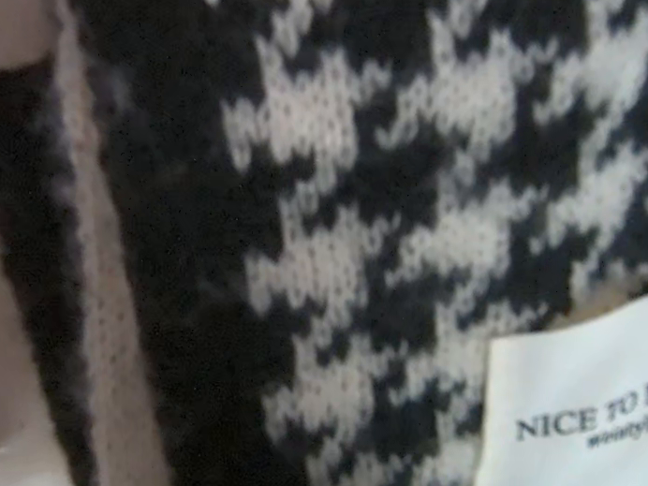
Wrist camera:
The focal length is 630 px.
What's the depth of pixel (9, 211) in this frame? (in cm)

10.7

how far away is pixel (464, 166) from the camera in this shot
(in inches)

3.9

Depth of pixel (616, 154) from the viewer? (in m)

0.111

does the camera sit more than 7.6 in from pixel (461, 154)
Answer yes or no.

no

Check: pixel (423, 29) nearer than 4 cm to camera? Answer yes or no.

no

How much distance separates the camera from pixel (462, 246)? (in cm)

10.2

